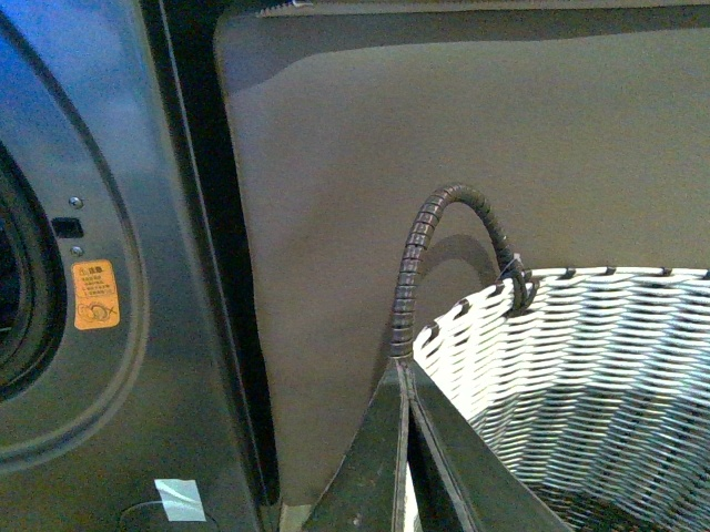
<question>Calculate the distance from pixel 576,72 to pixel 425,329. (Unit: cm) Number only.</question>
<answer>18.6</answer>
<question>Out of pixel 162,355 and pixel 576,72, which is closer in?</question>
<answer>pixel 576,72</answer>
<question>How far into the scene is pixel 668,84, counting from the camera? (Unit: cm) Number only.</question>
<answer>27.7</answer>
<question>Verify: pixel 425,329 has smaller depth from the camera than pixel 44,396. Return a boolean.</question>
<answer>true</answer>
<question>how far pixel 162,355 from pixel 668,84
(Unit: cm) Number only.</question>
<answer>41.3</answer>
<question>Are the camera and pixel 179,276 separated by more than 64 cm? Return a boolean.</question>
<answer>false</answer>
